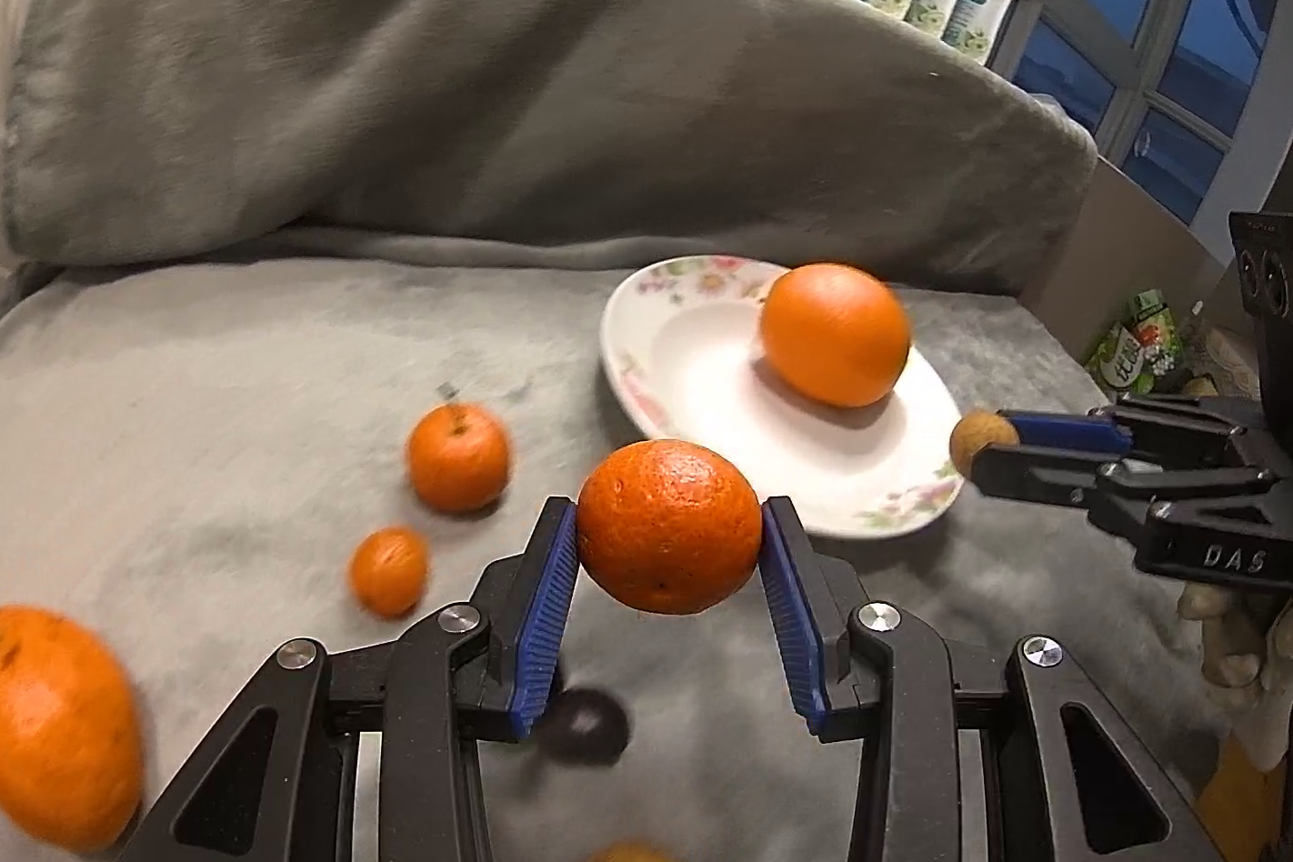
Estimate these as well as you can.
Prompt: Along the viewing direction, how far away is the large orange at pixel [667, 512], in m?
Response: 0.103 metres

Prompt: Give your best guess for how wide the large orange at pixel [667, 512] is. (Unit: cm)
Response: 3.7 centimetres

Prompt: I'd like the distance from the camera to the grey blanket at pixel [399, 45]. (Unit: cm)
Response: 19.8 centimetres

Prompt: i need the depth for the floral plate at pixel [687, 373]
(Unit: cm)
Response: 25.5 centimetres

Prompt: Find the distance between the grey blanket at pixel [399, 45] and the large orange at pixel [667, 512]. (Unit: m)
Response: 0.229 metres

